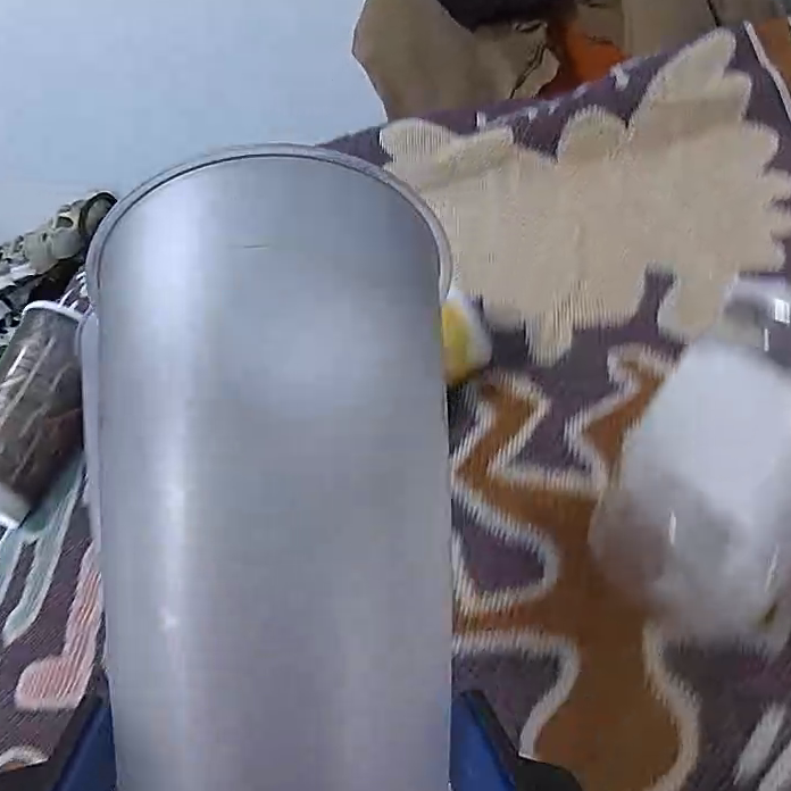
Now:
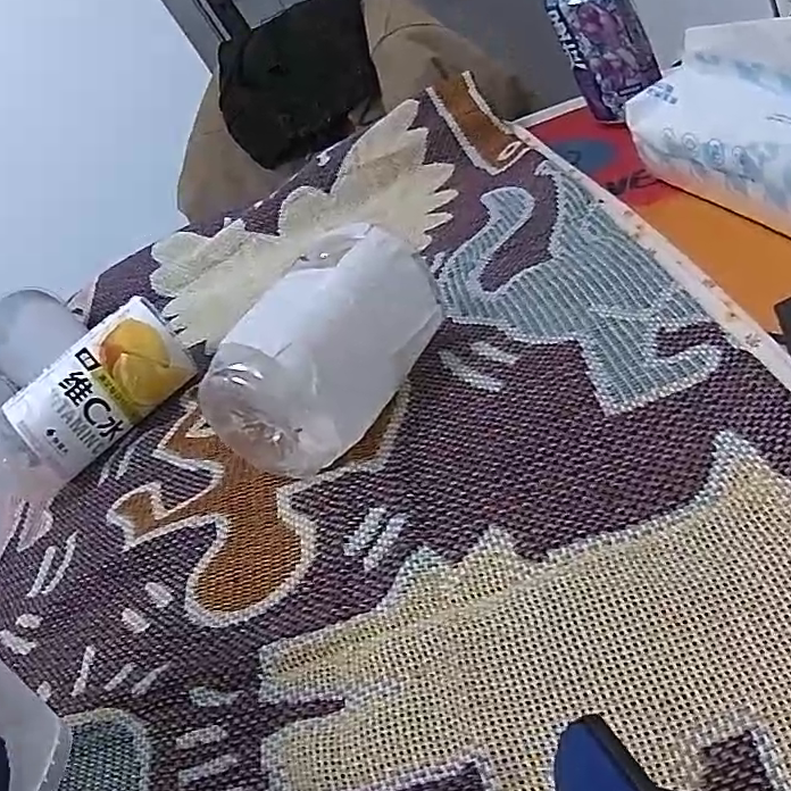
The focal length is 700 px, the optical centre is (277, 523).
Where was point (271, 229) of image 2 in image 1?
[547, 149]
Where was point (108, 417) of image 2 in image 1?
hidden
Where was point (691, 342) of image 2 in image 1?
out of view
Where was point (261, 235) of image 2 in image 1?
[534, 154]
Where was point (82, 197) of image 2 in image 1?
[224, 22]
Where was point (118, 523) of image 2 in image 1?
hidden
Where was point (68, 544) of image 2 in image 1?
hidden
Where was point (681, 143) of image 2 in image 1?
out of view
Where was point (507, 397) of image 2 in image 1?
out of view
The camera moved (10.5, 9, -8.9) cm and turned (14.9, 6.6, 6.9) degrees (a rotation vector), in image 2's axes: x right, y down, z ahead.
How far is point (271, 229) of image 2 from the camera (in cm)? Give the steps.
Match in image 1: (547, 149)
Lens distortion: too large to triangulate
Depth ≈ 52.4 cm
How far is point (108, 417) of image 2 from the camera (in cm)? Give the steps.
Match in image 1: hidden, so can't triangulate
Depth ≈ 39.2 cm
